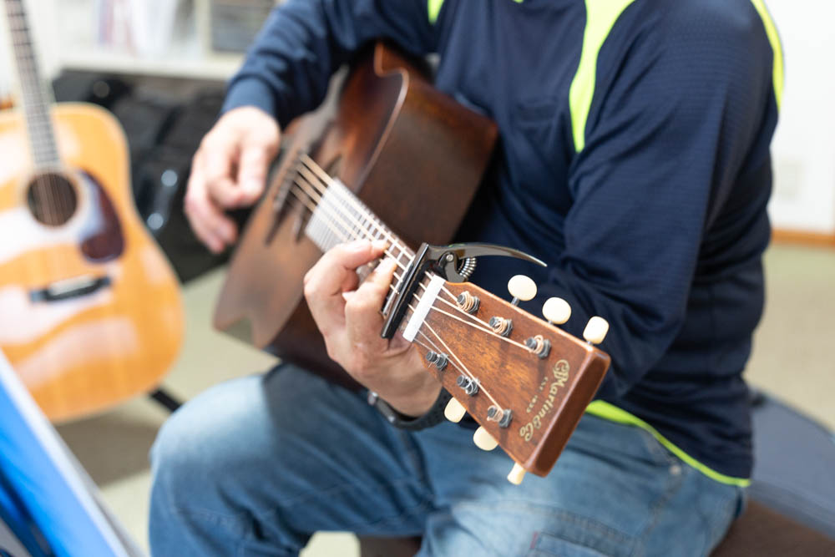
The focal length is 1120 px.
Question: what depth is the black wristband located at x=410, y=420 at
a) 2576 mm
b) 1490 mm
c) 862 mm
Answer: c

